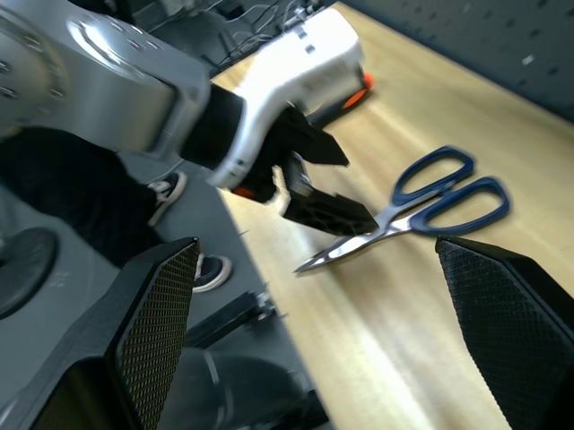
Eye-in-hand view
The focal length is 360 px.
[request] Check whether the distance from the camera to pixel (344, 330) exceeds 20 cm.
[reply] Yes.
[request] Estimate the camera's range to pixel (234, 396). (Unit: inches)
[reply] 15.1 in or so.
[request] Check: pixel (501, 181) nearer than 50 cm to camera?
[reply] Yes.
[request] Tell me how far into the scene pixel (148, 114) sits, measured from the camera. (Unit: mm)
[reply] The depth is 173 mm.
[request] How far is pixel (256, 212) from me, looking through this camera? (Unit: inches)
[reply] Depth: 14.0 in.
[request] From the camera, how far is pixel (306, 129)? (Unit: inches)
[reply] That's 8.6 in.
